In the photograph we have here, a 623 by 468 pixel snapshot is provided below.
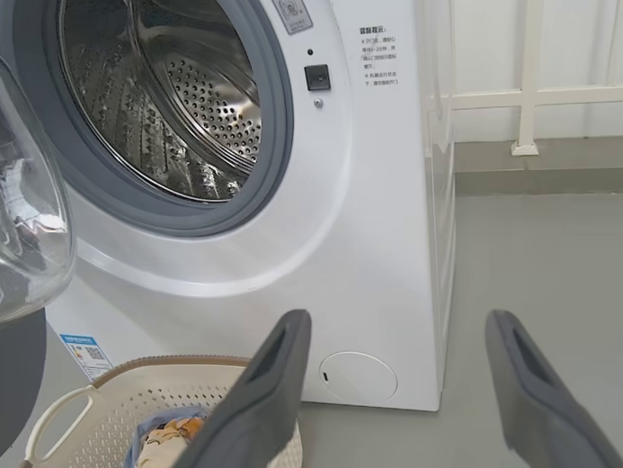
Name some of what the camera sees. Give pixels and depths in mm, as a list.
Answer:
- blue label (84,355): 718 mm

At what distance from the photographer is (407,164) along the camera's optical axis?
1.283 feet

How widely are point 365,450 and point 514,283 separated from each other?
418 millimetres

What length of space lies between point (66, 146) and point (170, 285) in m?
0.194

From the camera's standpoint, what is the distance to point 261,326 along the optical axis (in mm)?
563

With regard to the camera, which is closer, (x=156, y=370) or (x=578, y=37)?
(x=156, y=370)

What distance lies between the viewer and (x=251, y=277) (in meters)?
0.543

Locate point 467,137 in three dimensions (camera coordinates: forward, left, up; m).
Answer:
(1.193, -0.431, 0.269)

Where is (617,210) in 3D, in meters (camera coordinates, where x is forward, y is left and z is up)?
(0.906, -0.683, 0.056)

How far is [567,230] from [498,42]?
1.615ft

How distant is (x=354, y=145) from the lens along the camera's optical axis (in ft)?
1.317

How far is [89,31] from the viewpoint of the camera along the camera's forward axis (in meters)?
0.603

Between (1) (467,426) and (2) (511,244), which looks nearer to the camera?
(1) (467,426)

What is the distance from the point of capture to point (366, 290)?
482mm

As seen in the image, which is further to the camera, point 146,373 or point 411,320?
point 146,373

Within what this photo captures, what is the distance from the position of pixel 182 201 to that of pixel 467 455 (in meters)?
0.472

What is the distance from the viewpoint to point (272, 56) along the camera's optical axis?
39.9 centimetres

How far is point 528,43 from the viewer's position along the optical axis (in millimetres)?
975
